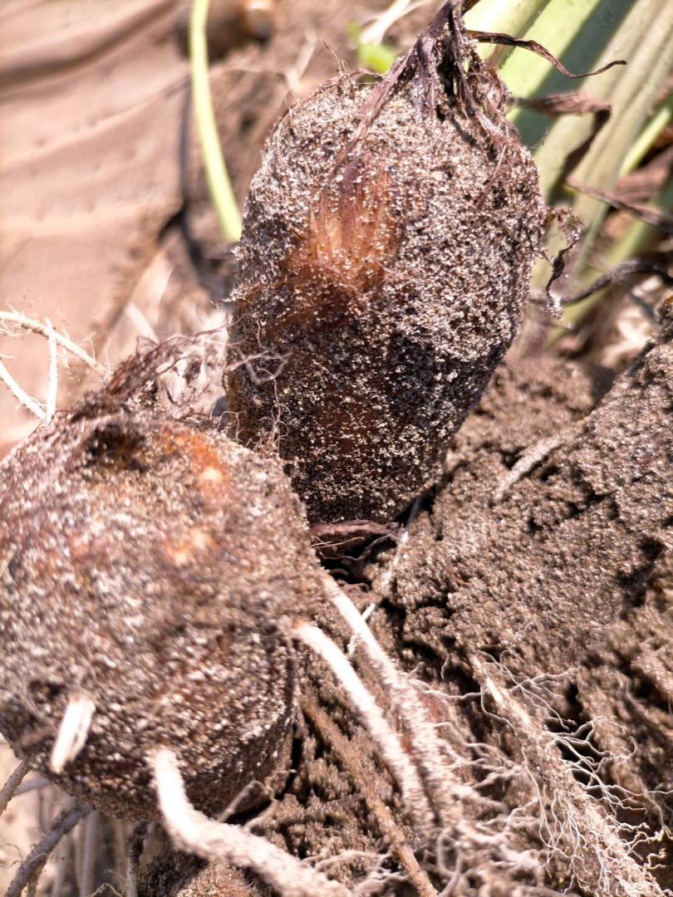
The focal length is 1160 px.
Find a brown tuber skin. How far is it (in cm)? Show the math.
Pixel: (382, 275)
Edge pixels: (314, 522), (450, 12)
Span in pixels = sqrt((450 - 314)^2 + (522 - 12)^2) = 528 px
Physical span: about 6.0 cm
Distance = focal length * physical span / span in pixels = 1160 * 6.0 / 528 = 13.2 cm
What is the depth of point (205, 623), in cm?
11.9
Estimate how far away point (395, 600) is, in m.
0.151
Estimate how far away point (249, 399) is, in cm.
14.1
